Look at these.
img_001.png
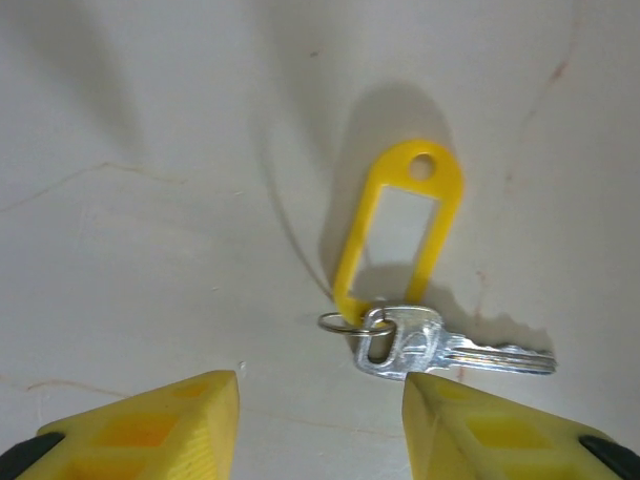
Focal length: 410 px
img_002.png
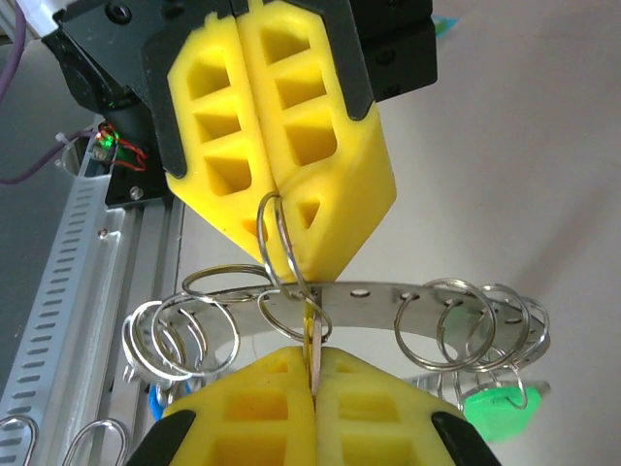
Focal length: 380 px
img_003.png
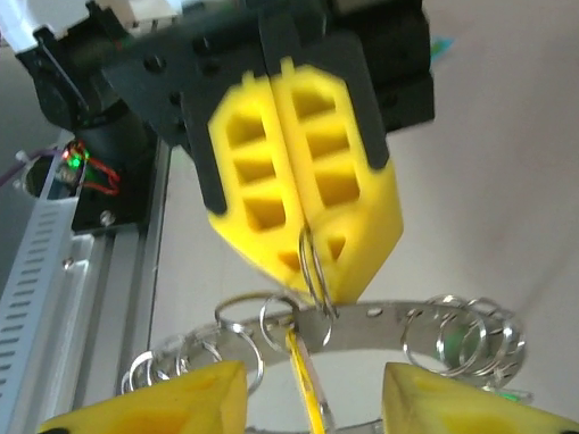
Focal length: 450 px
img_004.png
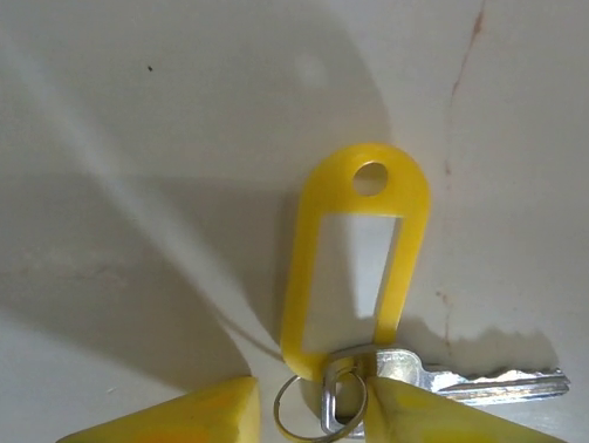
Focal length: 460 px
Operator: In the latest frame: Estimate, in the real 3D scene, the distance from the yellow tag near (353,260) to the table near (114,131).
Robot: Looks like 0.046 m.
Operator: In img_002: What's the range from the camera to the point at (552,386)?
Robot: 0.251 m or so.
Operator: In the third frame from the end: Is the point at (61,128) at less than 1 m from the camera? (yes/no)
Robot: yes
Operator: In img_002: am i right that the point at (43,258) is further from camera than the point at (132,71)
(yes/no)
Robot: yes
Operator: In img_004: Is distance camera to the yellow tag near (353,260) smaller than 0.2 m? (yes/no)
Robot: yes
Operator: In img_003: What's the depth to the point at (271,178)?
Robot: Close to 0.118 m.
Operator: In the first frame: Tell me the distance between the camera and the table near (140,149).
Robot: Depth: 0.096 m.
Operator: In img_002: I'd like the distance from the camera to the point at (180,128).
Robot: Estimated at 0.090 m.
